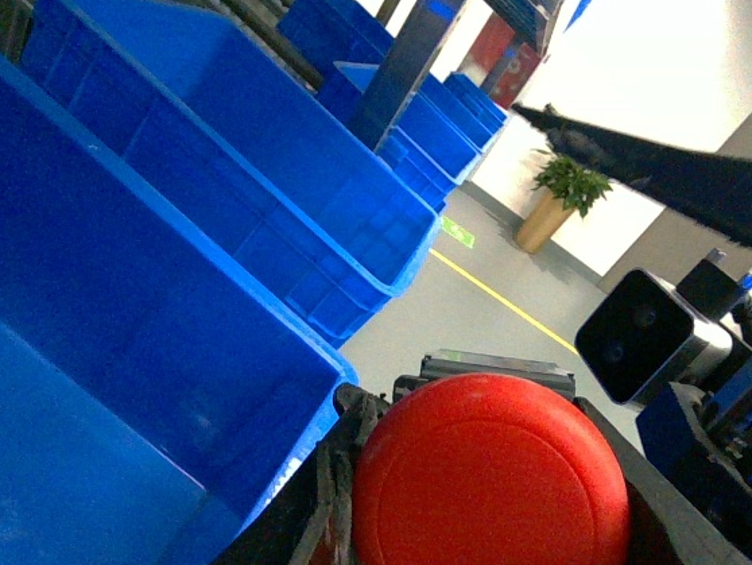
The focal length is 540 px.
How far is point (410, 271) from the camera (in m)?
0.625
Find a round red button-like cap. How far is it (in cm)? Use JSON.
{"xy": [492, 499], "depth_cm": 6.8}
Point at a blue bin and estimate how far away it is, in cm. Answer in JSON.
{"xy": [159, 389], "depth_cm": 40.2}
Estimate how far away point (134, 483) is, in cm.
38.7
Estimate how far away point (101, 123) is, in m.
0.497
